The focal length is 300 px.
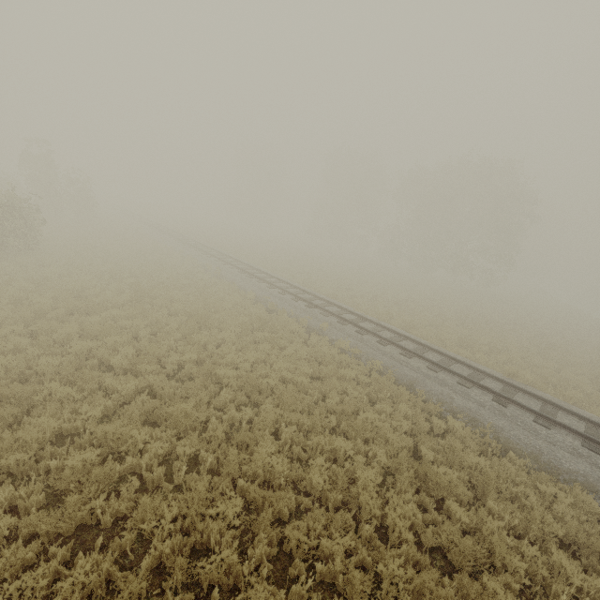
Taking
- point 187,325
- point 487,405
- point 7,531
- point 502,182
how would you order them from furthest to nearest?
point 502,182 > point 187,325 > point 487,405 > point 7,531

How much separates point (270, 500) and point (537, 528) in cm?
560

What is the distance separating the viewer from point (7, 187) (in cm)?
3084

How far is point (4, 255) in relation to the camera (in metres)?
16.0

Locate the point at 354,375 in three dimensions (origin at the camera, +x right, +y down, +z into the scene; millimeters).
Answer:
(1972, 2714, 10789)

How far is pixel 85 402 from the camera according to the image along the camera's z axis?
7.41m

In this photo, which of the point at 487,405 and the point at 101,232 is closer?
the point at 487,405

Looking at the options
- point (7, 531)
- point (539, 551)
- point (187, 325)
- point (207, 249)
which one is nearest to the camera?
point (7, 531)

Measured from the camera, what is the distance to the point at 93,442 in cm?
620

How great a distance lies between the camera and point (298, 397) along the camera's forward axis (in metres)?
8.89

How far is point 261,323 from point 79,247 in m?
16.6

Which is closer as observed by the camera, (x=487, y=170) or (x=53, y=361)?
(x=53, y=361)

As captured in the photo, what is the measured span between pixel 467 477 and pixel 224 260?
21.1 meters

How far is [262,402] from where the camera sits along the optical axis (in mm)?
8734

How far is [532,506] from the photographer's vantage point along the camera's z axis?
700 centimetres

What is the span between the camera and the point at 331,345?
1347 centimetres

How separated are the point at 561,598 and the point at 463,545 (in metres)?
1.59

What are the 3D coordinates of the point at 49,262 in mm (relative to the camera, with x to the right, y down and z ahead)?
(-13989, -2118, 16734)

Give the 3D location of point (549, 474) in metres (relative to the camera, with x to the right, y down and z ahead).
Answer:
(6.72, 4.70, 8.07)

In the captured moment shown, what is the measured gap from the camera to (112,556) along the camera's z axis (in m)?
4.67

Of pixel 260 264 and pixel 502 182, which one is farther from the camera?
pixel 502 182
